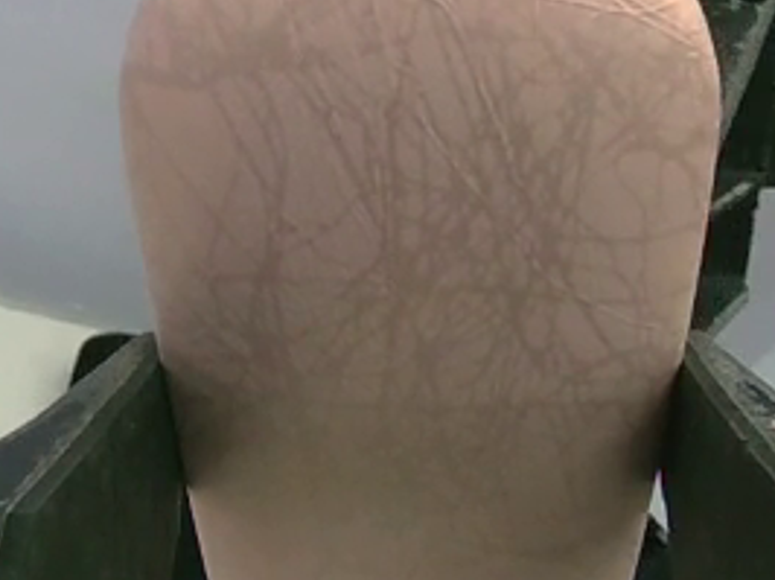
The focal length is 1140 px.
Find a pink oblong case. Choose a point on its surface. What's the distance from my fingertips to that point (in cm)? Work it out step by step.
Where the fingertips would meet: pixel (422, 355), depth ≈ 14.9 cm
Pink oblong case: pixel (418, 94), depth ≈ 10.7 cm
Forward = object depth - fingertip depth = 10.7 - 14.9 = -4.2 cm
Right of the fingertips ≈ 0.0 cm
Down from the fingertips ≈ -3.0 cm
Total distance = √(forward² + right² + down²) = √((-4.2)² + 0.0² + (-3.0)²) = 5.2 cm
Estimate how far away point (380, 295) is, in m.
0.117
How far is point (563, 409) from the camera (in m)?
0.124
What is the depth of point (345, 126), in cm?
10.9
